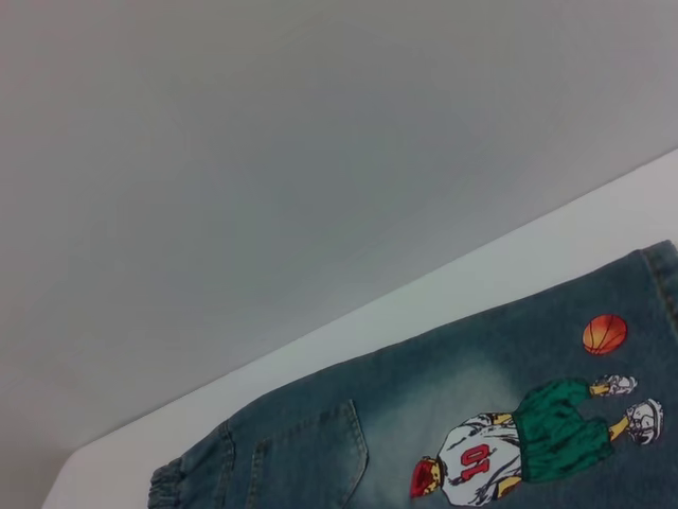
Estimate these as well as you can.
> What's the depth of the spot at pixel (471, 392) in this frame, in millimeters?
Approx. 431 mm.
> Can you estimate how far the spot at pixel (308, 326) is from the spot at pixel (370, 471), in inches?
Approx. 9 in.
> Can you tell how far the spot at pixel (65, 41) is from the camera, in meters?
Approx. 0.44 m.
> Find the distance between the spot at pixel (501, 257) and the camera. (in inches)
Approx. 21 in.
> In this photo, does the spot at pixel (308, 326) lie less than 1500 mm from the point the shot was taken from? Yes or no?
Yes.
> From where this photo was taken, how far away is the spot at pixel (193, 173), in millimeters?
Approx. 520 mm.
